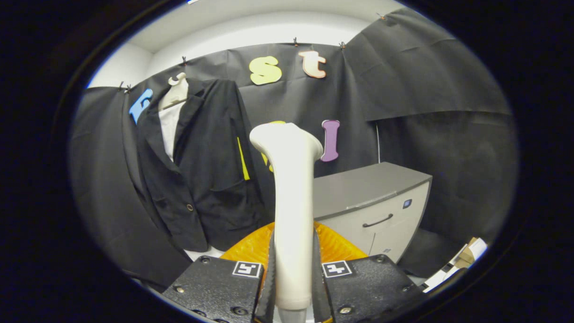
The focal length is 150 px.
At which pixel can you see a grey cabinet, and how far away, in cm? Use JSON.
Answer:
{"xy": [372, 203], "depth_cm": 35.5}

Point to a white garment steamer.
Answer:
(291, 203)

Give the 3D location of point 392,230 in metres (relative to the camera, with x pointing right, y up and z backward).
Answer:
(0.381, -0.290, -0.395)

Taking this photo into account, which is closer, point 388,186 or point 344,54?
point 388,186

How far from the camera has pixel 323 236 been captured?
0.104 meters

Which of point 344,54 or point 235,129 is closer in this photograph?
point 235,129

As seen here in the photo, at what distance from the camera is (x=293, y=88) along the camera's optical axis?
81.3cm

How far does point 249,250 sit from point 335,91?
1.005 metres

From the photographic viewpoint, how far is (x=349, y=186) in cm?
48.5

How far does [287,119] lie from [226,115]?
502 millimetres

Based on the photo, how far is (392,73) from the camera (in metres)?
0.501

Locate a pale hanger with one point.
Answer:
(176,92)

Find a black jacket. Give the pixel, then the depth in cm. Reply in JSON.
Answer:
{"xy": [202, 170], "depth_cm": 36.8}

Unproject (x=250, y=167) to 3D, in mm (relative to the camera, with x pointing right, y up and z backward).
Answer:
(-102, -18, -421)

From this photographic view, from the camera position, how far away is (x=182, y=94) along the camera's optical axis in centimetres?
36.5

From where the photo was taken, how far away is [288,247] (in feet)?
0.312

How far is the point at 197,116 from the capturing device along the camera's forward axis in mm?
363

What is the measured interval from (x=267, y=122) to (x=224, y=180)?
54.7cm

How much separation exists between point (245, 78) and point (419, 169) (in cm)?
116.1

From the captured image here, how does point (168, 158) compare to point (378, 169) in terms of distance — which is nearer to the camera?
point (168, 158)

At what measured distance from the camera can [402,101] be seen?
52.9cm
